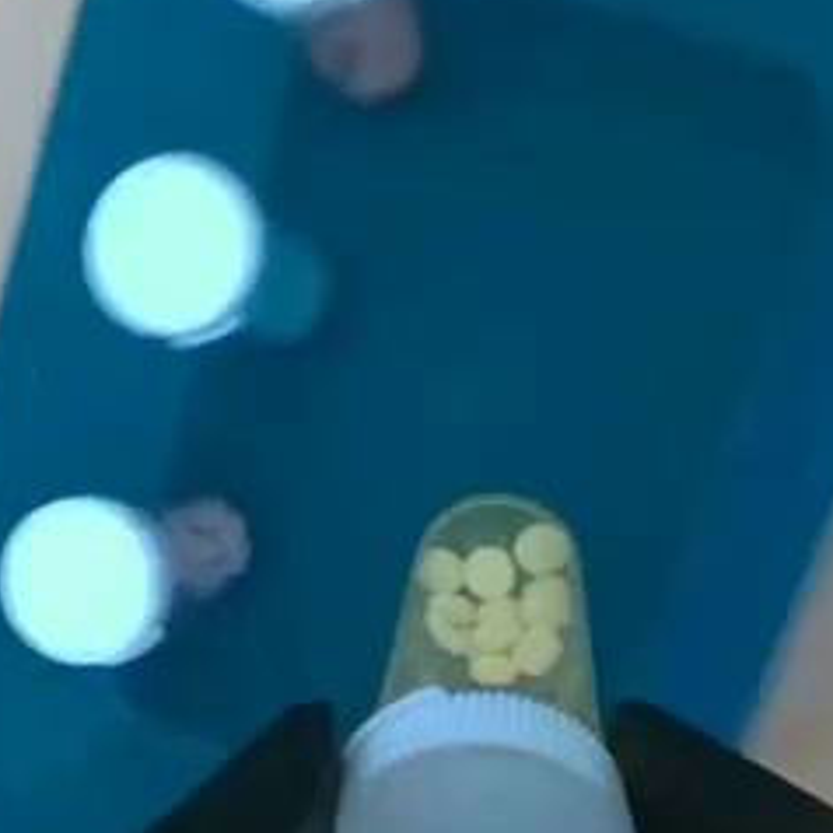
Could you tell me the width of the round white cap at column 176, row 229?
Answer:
1.0 inches
